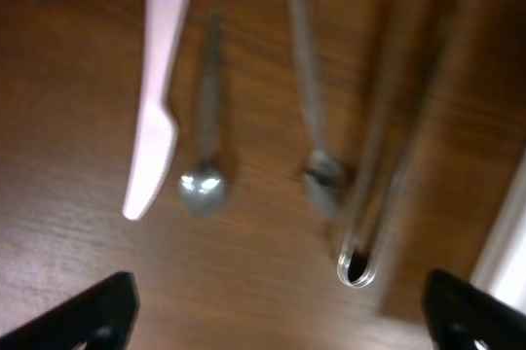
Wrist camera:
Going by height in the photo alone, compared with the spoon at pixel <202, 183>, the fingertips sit lower.
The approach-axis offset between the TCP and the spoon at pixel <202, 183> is 115 mm.
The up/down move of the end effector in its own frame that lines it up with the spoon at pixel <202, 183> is 24 mm down.
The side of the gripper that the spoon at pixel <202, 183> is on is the left.
